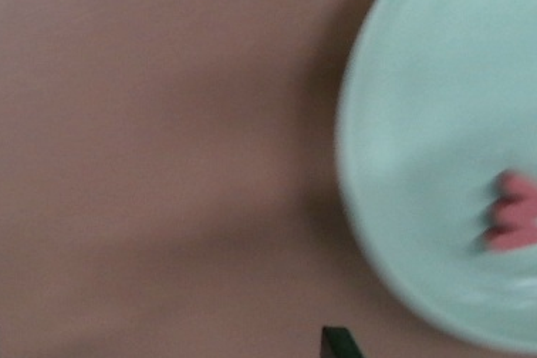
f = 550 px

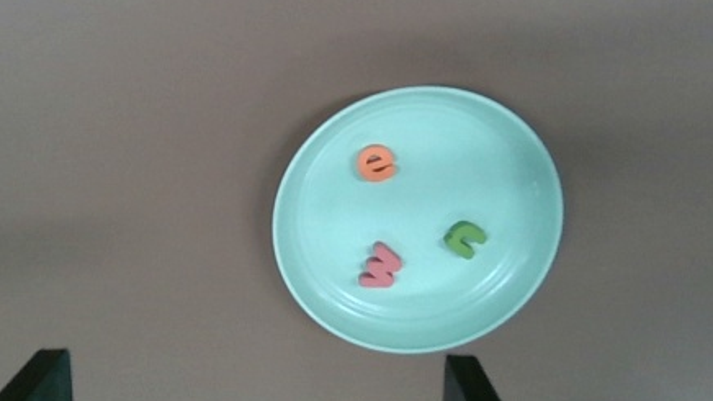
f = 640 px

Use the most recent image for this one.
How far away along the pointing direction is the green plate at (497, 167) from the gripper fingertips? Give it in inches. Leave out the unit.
10.9
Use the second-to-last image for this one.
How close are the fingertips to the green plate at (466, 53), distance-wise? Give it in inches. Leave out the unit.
6.5
